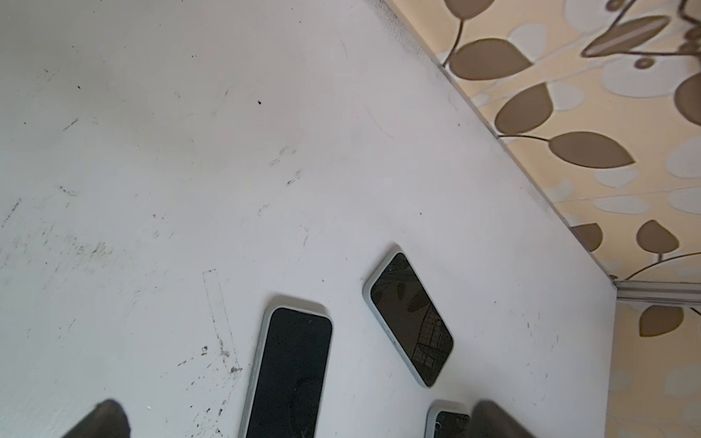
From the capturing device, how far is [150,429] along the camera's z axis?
23.9cm

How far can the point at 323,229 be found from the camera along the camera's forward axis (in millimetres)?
361

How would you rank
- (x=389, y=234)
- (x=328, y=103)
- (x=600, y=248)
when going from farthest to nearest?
(x=600, y=248), (x=389, y=234), (x=328, y=103)

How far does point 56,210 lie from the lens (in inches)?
8.44

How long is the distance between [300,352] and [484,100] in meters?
0.472

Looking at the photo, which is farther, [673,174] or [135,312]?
[673,174]

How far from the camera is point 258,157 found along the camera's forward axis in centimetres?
32.1

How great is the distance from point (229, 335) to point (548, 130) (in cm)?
56.3

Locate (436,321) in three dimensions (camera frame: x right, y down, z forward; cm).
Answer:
(10.1, 11.7, 44.4)

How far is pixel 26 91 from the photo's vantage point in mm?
210

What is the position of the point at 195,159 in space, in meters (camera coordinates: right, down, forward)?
(-0.134, -0.047, 0.281)

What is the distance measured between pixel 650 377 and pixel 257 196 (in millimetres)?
895

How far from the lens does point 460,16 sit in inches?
19.31

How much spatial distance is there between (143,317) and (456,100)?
0.484 m

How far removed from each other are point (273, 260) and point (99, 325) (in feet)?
0.483

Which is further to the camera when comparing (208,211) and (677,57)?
(677,57)

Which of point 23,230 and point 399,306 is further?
point 399,306

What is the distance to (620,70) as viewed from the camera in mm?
492

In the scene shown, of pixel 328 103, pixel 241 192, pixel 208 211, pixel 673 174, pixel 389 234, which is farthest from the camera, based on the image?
pixel 673 174

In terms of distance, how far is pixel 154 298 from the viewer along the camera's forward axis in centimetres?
24.9

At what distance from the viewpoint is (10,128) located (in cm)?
20.2

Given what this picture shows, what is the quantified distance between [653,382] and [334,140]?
83.1 centimetres

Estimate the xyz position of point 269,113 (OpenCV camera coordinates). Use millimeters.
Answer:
(-81, -96, 333)
